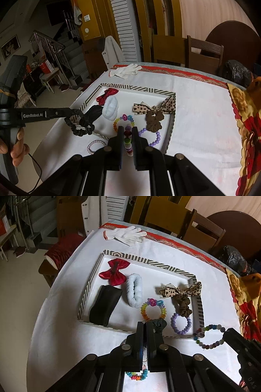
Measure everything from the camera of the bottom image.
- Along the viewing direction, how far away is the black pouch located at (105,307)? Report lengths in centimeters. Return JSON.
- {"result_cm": 24.0}
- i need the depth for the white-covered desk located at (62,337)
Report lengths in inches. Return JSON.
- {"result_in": 7.9}
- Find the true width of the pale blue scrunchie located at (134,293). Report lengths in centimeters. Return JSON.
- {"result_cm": 3.8}
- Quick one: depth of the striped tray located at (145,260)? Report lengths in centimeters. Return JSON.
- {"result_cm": 34.9}
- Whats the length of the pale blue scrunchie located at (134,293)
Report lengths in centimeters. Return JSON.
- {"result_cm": 8.7}
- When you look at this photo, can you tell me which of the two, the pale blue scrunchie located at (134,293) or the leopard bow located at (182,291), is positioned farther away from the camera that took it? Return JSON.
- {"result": "leopard bow"}
